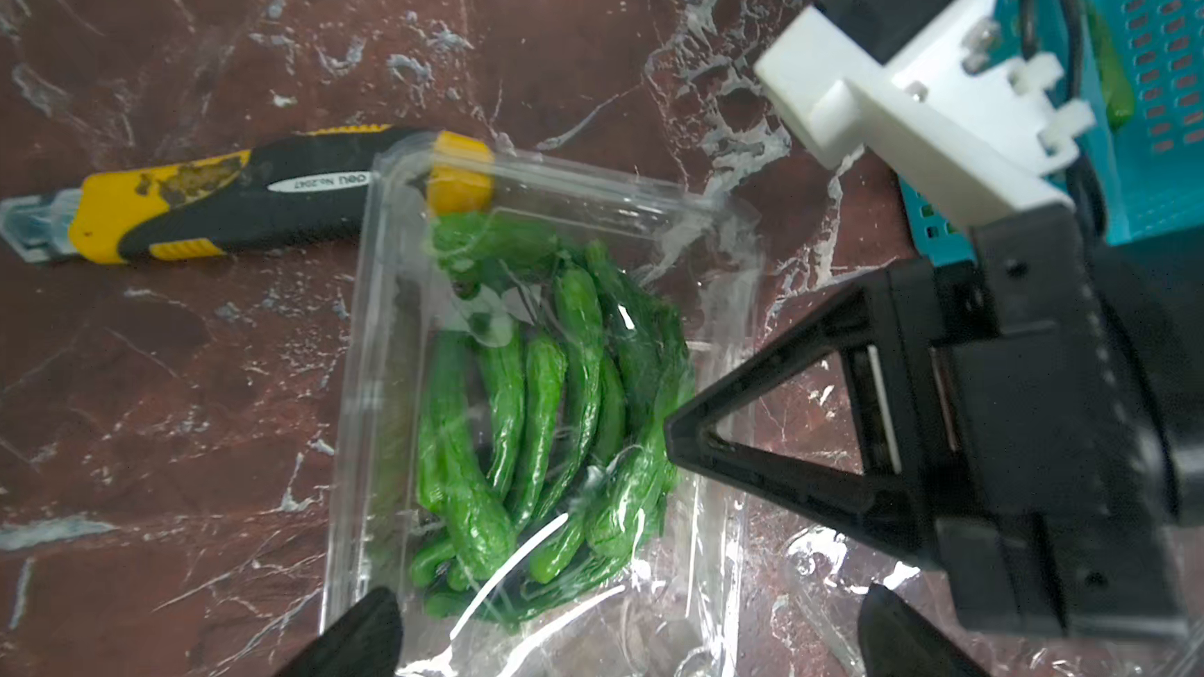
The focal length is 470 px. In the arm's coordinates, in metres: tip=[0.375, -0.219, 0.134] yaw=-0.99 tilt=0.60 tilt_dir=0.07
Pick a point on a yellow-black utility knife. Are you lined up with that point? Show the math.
Yellow-black utility knife: pixel (215, 203)
Going straight down, the gripper lands at: (557, 496)
Error right in the image ≈ -0.113 m
Error up in the image ≈ 0.097 m
Image right, in the arm's axes = (cos(yaw), sin(yaw)) = (cos(-0.99), sin(-0.99)) = (0.549, -0.836)
Image up, in the arm's axes = (-sin(yaw), cos(yaw)) = (0.836, 0.549)
Move = error right × image right + error up × image up = -0.113 × (0.549, -0.836) + 0.097 × (0.836, 0.549) = (0.019, 0.148) m
Target = tip + move = (0.375, -0.219) + (0.019, 0.148) = (0.394, -0.071) m
Length of the move = √(0.019² + 0.148²) = 0.149 m
Lined up (within 0.02 m)? 0.149 ≥ 0.02, so no
